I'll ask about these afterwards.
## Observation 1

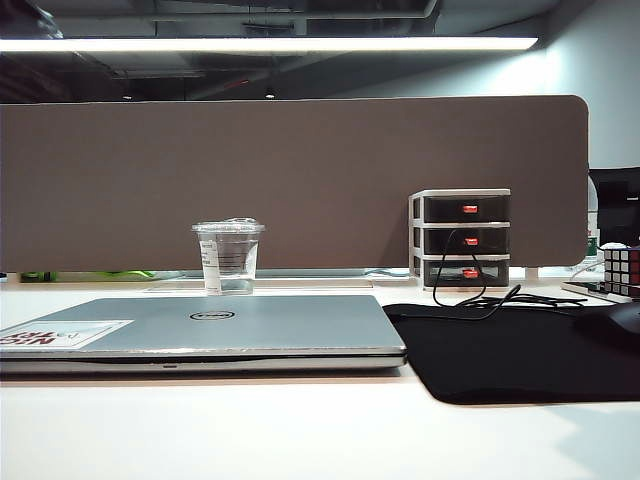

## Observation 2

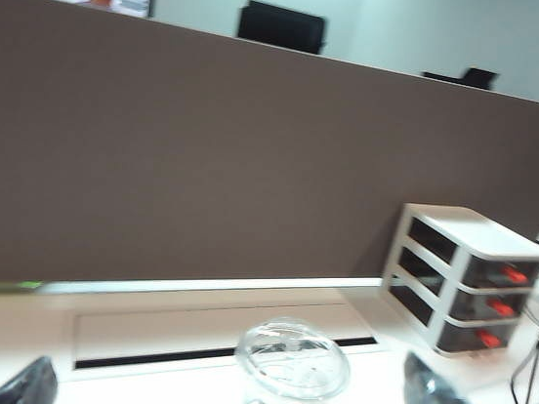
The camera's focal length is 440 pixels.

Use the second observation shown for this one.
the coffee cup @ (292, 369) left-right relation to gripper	Right
